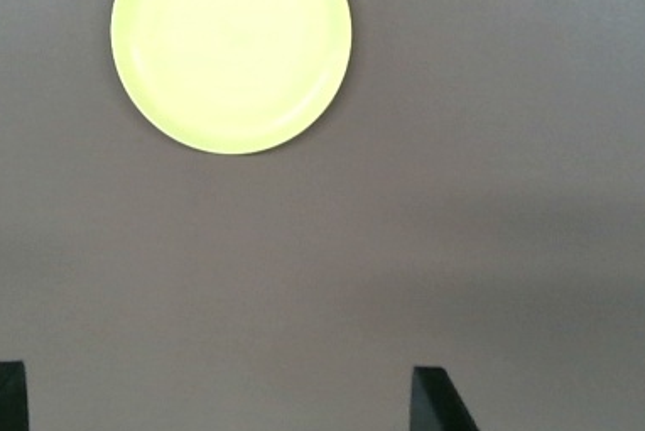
- Am I supposed to move up or down in my camera frame to point at the small round bright yellow plate located at (233,31)?
A) up B) down
- A
- Robot self-check: advance 60 cm in gripper direction; still short of the small round bright yellow plate located at (233,31)?
A) No B) Yes
- A
